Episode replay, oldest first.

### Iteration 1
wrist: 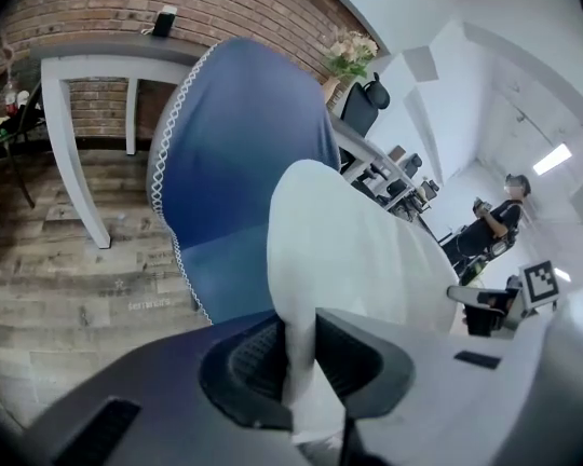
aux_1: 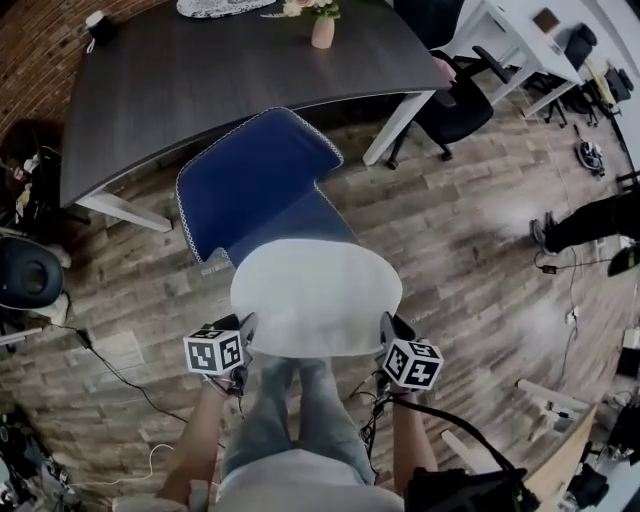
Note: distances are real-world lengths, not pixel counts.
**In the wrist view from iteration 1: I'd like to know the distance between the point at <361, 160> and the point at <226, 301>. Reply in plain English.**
I'd say 31.9 in.


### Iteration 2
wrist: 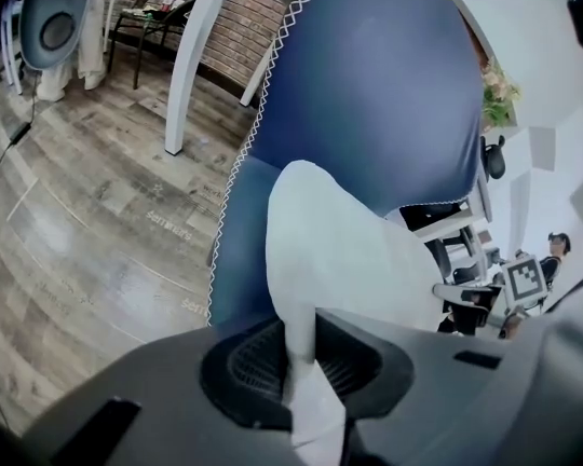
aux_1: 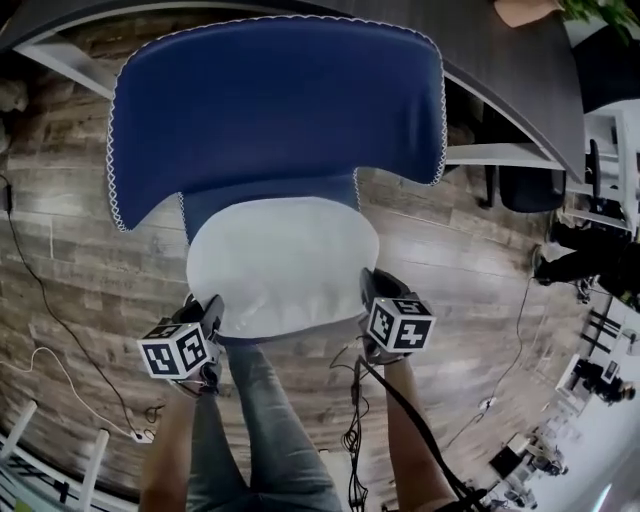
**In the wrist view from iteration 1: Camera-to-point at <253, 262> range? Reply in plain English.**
16.5 in, roughly.

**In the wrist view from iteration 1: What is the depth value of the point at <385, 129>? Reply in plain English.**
Approximately 60.8 in.

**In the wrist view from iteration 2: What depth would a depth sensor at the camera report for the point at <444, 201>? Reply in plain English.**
Its depth is about 11.1 in.

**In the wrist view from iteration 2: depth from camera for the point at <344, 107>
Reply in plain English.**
I'd say 6.3 in.

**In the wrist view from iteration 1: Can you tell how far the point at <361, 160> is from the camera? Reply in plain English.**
I'd estimate 28.5 in.

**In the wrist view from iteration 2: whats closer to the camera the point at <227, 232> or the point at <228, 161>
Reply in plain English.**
The point at <227, 232> is closest.

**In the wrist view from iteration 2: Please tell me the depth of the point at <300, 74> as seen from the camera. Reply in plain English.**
4.9 in, roughly.

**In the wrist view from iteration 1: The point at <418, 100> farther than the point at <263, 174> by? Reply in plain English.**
Something like 32.2 in.

